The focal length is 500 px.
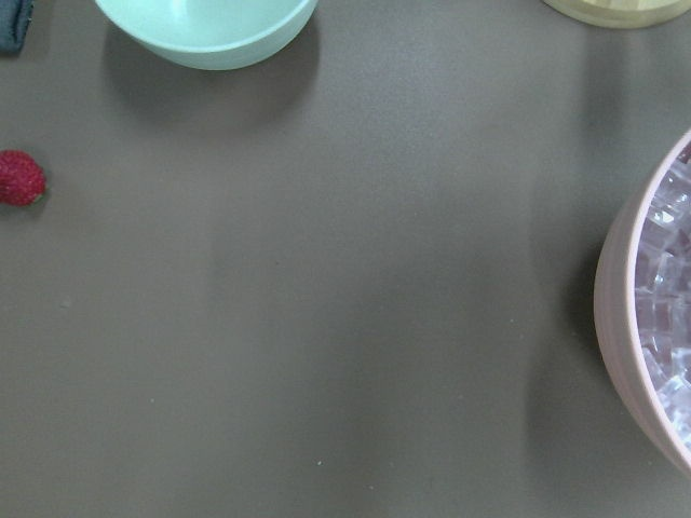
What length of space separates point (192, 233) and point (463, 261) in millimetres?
161

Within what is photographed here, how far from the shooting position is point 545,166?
0.985 ft

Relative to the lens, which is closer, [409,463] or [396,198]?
[409,463]

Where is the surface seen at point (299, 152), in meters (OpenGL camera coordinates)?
(-0.029, 0.064, -0.303)

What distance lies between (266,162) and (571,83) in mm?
194

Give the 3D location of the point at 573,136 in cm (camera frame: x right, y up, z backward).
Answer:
(13.8, 7.3, -30.3)

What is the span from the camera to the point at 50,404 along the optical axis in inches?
11.10

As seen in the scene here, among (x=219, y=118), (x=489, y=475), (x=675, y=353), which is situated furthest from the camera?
(x=219, y=118)

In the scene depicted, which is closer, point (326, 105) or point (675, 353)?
point (675, 353)

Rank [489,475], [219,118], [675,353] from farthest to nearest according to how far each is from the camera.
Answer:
[219,118] → [489,475] → [675,353]

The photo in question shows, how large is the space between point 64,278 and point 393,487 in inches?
8.80

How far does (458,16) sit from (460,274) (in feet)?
0.537

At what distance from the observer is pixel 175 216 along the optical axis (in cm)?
29.8

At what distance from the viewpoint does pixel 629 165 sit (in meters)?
0.300

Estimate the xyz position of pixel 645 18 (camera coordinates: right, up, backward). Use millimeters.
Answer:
(182, 146, -304)

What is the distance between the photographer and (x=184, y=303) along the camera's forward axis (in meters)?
0.290

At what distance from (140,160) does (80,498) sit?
0.641 feet

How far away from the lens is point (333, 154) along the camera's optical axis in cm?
30.2

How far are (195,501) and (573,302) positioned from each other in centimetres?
24.0

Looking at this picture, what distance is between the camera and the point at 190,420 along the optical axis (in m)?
0.281

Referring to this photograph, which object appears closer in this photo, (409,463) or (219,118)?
(409,463)

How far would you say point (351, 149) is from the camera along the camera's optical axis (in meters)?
0.303

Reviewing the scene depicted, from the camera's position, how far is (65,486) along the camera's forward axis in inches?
10.85
